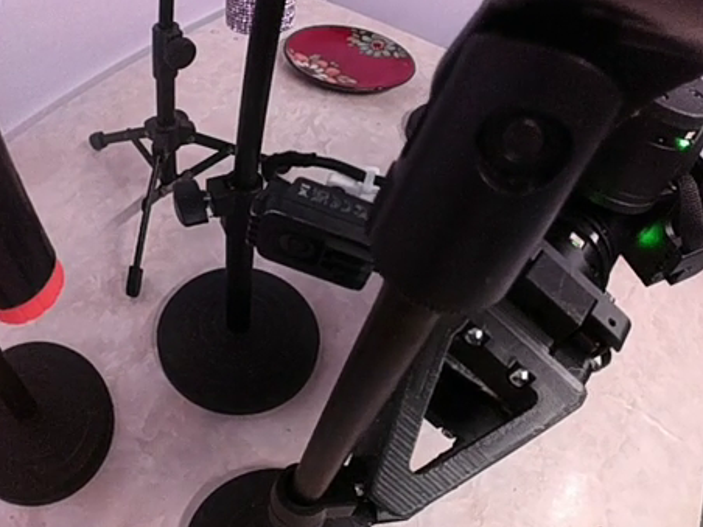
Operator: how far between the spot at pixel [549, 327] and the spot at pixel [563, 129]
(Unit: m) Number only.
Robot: 0.134
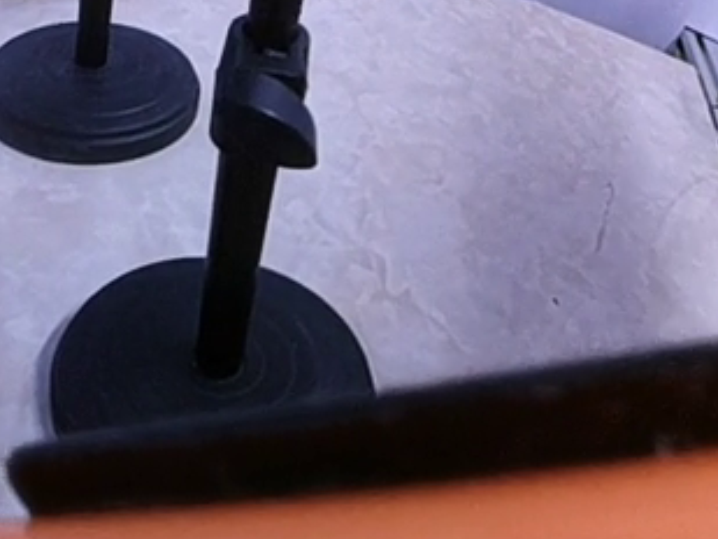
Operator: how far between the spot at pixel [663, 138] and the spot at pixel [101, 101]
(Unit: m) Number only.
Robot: 0.362
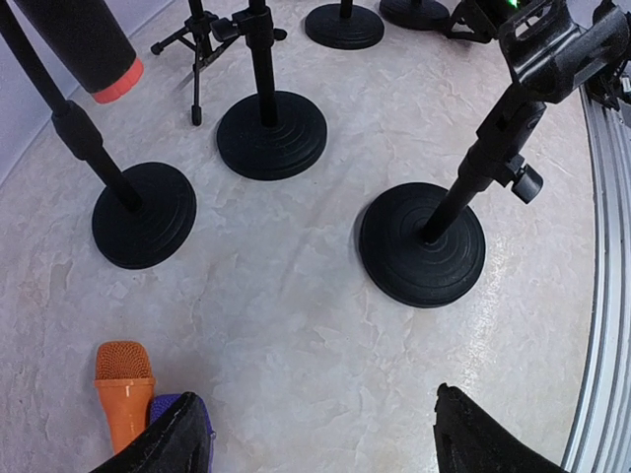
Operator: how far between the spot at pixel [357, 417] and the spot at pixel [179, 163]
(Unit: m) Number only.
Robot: 0.289
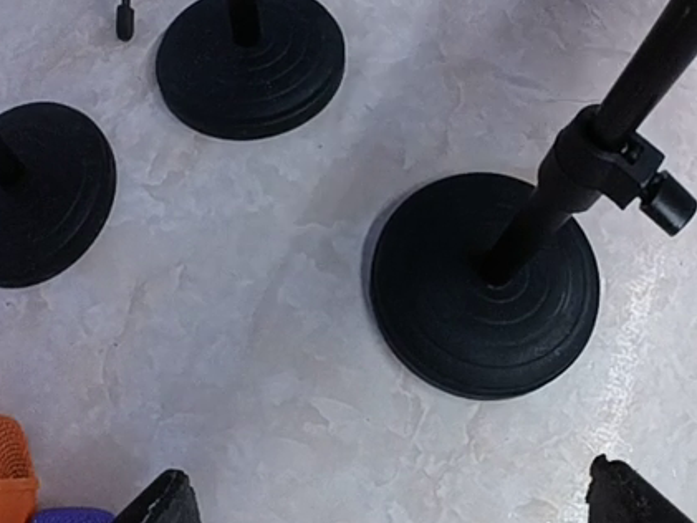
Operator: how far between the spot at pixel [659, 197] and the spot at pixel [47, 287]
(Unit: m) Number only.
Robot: 0.277
